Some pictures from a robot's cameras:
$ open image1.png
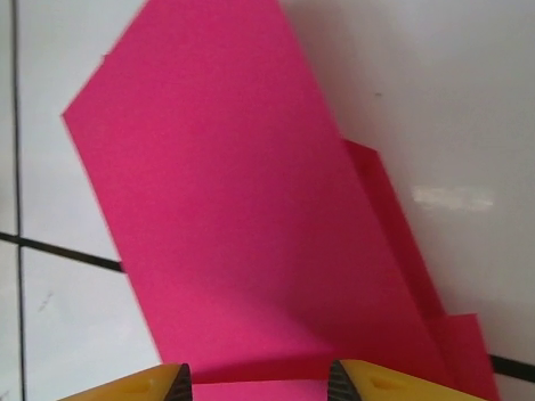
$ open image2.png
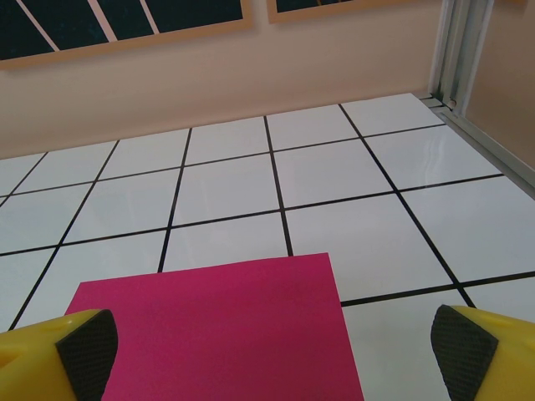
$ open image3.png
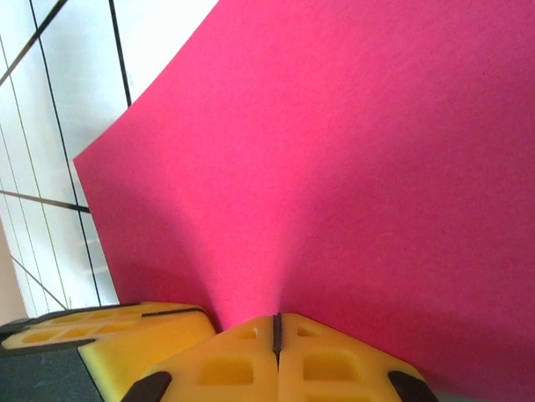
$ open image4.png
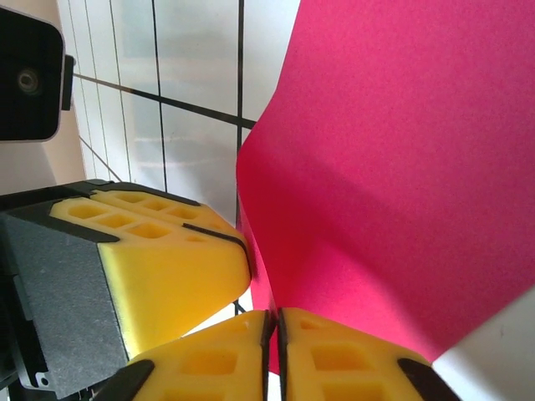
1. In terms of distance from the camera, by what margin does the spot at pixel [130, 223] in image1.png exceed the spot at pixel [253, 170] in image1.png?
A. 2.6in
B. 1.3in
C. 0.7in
B.
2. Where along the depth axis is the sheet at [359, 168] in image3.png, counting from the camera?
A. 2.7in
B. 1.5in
A.
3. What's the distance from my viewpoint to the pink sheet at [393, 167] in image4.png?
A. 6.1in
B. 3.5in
B.
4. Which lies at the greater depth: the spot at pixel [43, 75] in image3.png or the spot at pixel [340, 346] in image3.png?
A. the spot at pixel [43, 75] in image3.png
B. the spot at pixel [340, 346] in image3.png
A.
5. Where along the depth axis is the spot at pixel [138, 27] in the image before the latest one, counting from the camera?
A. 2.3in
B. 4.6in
B.
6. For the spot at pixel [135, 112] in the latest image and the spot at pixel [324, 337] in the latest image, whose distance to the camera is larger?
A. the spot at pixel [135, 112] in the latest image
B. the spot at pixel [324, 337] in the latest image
A.
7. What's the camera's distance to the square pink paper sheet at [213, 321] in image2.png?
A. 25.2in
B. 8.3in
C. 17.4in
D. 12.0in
B.
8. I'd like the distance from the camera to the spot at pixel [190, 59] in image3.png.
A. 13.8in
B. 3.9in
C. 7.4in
B.
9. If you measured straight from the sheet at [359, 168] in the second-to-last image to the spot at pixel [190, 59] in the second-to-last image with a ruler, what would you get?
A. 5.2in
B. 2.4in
B.
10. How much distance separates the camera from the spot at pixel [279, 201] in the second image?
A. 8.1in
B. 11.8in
B.
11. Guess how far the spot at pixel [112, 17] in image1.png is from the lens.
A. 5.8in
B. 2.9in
A.
